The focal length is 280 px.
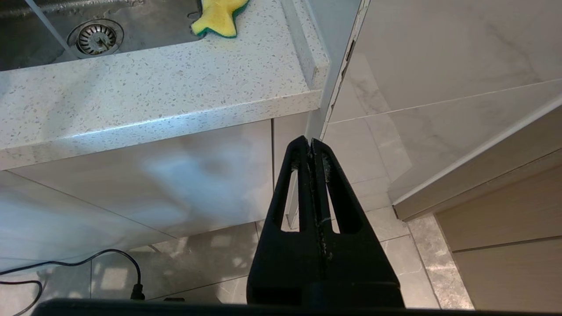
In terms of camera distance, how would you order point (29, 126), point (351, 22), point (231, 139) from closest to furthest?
point (351, 22)
point (29, 126)
point (231, 139)

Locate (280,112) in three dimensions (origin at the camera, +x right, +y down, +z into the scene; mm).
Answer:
(-2, -51, 309)

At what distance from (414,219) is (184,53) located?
867 millimetres

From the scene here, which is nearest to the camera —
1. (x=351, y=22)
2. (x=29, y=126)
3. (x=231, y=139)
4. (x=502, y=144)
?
(x=351, y=22)

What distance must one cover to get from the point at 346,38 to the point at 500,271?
0.894 meters

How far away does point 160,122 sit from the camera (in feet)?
0.923

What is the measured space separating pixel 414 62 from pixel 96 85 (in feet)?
1.045

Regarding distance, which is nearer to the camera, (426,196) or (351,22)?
(351,22)

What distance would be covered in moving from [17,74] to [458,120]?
1.815 ft

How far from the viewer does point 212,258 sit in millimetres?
936

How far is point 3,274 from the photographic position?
85.7cm

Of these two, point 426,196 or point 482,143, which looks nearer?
point 482,143

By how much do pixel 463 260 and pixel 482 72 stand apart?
0.826 metres

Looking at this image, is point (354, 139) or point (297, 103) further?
point (354, 139)

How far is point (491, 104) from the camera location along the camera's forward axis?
1.232 feet

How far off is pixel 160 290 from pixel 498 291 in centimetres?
102.9

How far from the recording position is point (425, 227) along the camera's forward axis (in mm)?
962

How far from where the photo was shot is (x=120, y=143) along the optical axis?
29.5 centimetres

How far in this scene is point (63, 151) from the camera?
0.937 ft

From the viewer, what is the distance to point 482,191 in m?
0.657

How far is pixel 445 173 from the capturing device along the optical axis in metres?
0.683

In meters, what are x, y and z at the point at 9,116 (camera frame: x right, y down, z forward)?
(-0.272, -0.042, 0.278)

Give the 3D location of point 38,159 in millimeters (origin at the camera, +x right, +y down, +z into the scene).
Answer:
(-253, 0, 288)
